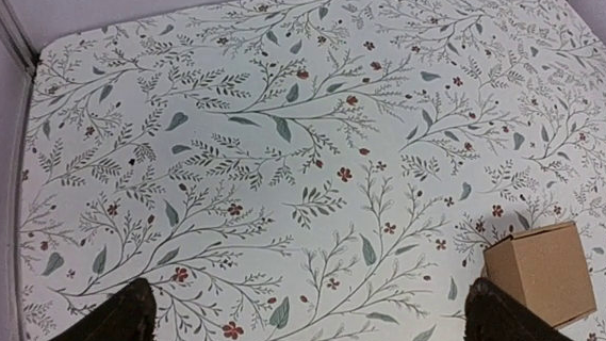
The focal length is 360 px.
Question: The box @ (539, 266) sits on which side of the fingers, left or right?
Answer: Going by the photo, right.

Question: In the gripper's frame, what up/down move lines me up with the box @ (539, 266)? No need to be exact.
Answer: Go 18 centimetres down.

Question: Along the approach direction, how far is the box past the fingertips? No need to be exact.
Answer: Still 15 centimetres.

